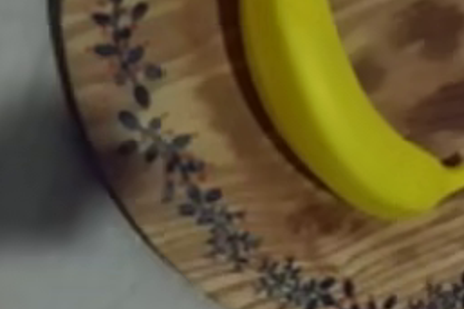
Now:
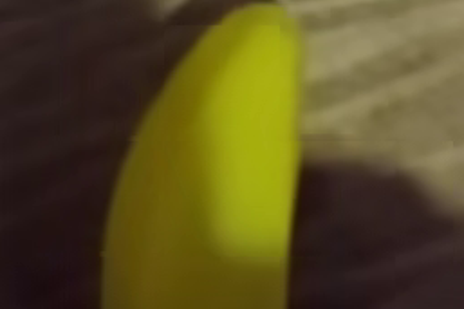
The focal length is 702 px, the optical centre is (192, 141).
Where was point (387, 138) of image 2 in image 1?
out of view
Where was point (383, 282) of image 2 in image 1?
[349, 19]
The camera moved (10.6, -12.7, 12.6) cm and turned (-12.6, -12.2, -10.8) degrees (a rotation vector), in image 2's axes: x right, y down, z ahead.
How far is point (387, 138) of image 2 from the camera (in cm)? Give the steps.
Match in image 1: out of view, so can't triangulate
Estimated depth ≈ 12.7 cm
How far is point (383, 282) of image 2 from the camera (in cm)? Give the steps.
Match in image 1: (349, 19)
Lens distortion: too large to triangulate
Estimated depth ≈ 13.9 cm
